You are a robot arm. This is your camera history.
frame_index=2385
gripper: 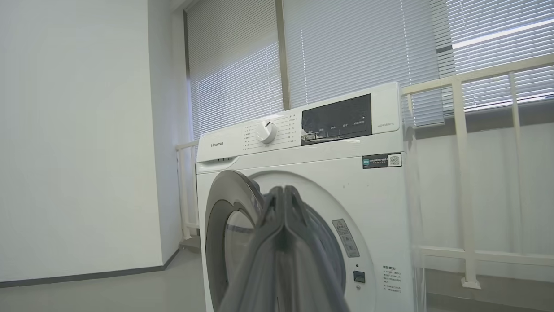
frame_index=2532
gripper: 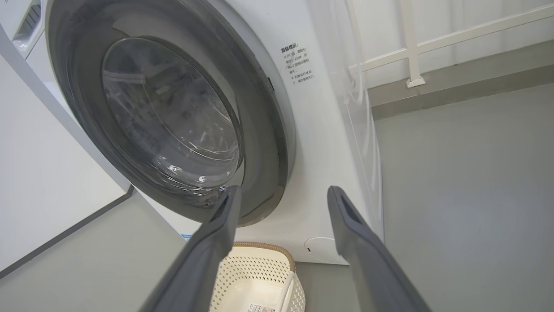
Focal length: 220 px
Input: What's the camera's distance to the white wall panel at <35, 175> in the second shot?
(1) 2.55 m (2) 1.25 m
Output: 2
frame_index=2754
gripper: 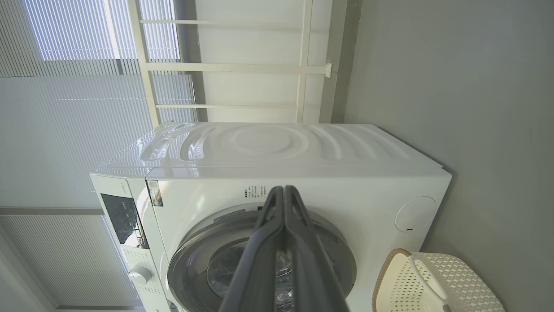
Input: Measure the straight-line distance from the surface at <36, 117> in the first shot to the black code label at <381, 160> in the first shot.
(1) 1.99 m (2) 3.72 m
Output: 1
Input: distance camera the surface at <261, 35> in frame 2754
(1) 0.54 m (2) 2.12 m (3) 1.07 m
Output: 3
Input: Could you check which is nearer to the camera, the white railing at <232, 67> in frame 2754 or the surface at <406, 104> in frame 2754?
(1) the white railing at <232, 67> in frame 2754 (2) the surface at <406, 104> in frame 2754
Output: 2
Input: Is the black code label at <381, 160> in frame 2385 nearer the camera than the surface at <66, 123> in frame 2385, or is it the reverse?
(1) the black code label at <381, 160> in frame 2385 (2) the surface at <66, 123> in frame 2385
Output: 1
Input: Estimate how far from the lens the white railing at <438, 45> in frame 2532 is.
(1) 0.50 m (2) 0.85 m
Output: 2
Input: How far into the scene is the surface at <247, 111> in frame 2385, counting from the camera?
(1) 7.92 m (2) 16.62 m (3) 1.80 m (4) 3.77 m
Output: 3
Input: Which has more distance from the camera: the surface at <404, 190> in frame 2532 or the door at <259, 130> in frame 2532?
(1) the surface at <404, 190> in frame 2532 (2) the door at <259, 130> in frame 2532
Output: 1
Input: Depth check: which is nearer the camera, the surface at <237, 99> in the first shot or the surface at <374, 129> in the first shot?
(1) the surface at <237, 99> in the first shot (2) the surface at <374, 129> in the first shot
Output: 2
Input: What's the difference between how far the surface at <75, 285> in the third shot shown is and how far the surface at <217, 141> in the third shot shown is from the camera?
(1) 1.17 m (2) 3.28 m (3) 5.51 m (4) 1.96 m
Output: 1
